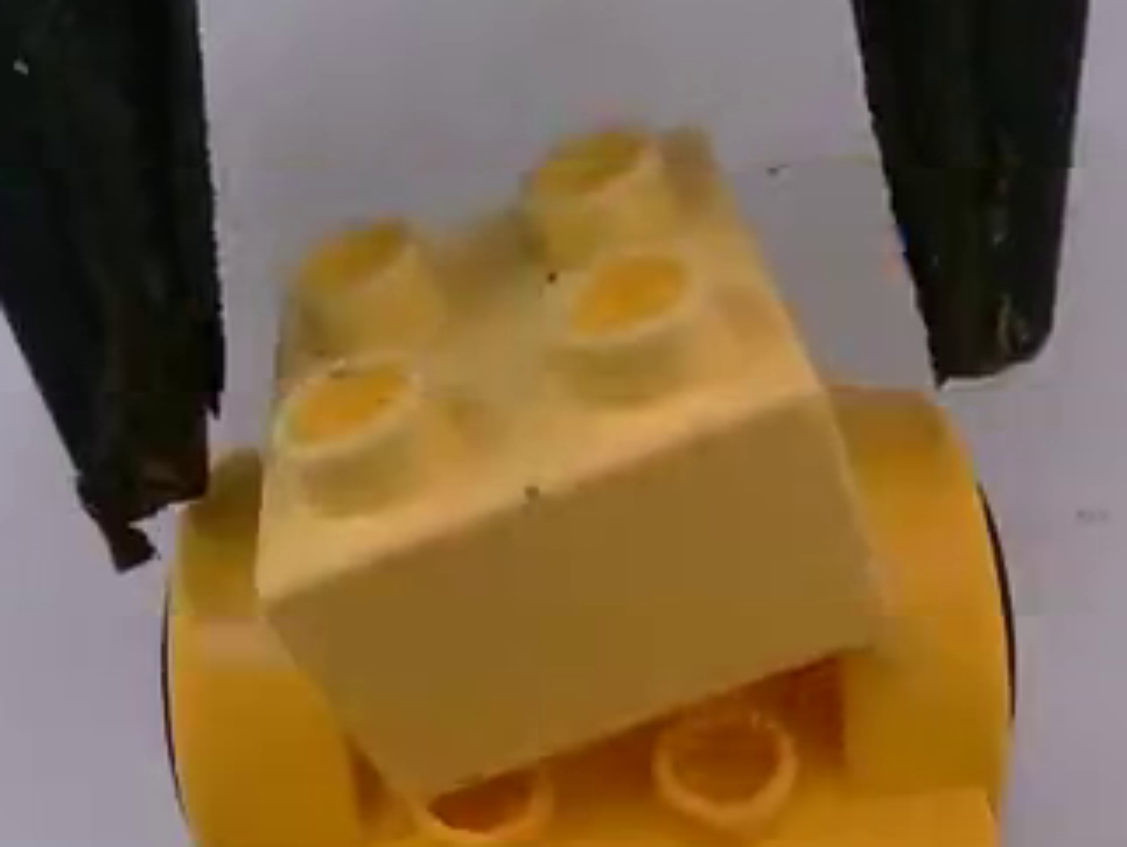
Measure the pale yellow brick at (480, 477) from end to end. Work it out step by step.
Real span: about 3.2 cm
Opposite edges: (258, 558), (811, 359)
Apparent span = sqrt((811 - 258)^2 + (558 - 359)^2) = 588 px
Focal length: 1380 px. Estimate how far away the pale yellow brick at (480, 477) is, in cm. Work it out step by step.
Distance = focal length * real span / apparent span = 1380 * 3.2 / 588 = 7.5 cm
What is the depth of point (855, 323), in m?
0.148
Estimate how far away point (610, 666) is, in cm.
8.2
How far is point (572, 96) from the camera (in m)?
0.177
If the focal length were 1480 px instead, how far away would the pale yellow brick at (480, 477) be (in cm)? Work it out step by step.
Distance = focal length * real span / apparent span = 1480 * 3.2 / 588 = 8.1 cm
